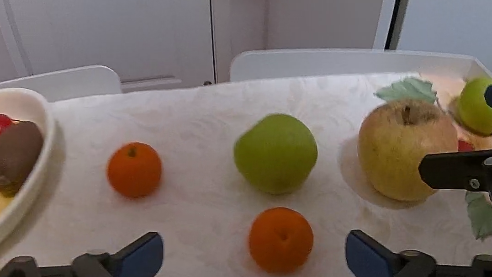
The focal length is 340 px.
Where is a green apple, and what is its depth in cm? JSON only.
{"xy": [276, 154], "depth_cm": 20.4}
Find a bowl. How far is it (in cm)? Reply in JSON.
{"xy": [25, 105], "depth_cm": 26.4}
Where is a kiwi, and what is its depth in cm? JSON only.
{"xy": [14, 150], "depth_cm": 20.3}
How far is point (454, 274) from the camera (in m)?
0.08
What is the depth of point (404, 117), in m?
0.21
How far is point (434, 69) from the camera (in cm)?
32.5
